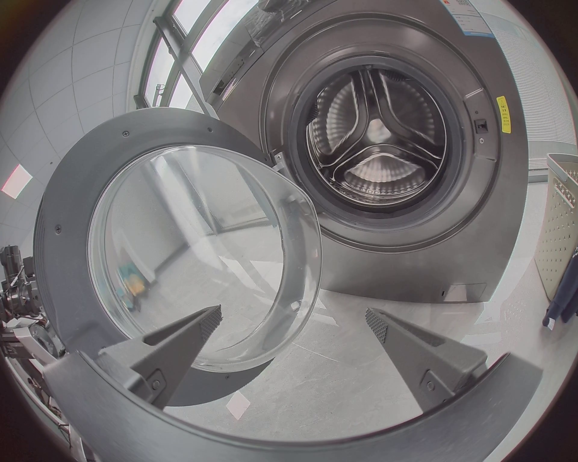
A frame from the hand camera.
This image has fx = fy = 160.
What's the distance to the surface at <354, 294> from the camera position?

Approximately 51.4 centimetres.

How far apart, point to point, are the surface at <420, 305> and the surface at <364, 278>?

Approximately 21.0 centimetres.

what depth is the surface at <332, 348> at

Approximately 41.0 centimetres.

what depth is the surface at <394, 165> at

Approximately 44.7 centimetres.

From the camera's point of view, is the surface at <360, 311> or the surface at <381, 263> farther away?

The surface at <360, 311>.

